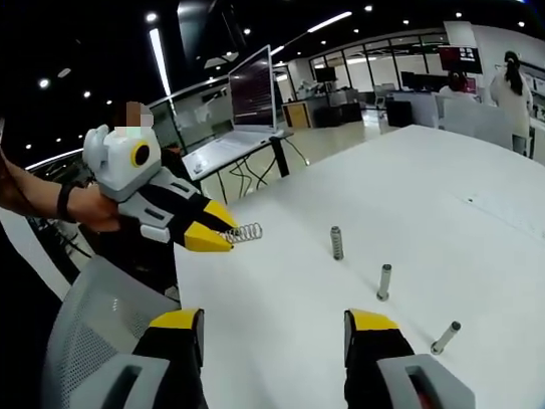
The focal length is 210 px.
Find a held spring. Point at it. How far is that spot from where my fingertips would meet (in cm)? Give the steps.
Where the fingertips would meet: pixel (276, 317), depth: about 12.5 cm
Held spring: pixel (244, 234), depth: about 20.8 cm
Ahead = object depth - fingertip depth = 20.8 - 12.5 = 8.3 cm
Right of the fingertips: about -3.0 cm
Down from the fingertips: about -4.8 cm
Straight-line distance = sqrt(ahead^2 + right^2 + down^2) = sqrt(8.3^2 + (-3.0)^2 + (-4.8)^2) = 10.0 cm
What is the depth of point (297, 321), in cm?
25.1
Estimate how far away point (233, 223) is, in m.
0.224
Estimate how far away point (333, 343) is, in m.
0.209
